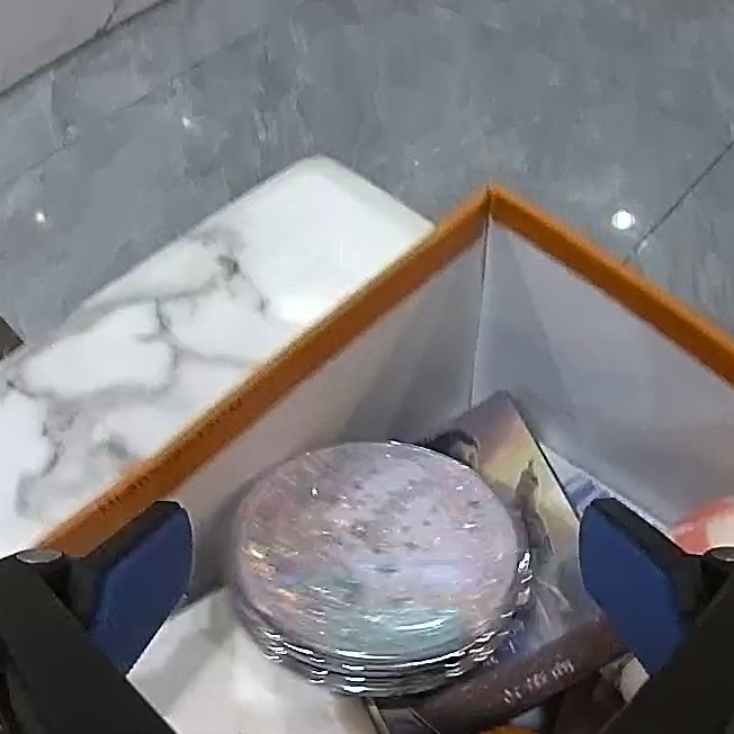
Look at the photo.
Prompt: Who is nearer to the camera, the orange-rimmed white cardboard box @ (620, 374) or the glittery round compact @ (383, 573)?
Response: The glittery round compact

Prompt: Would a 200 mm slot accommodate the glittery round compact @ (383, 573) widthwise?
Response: Yep

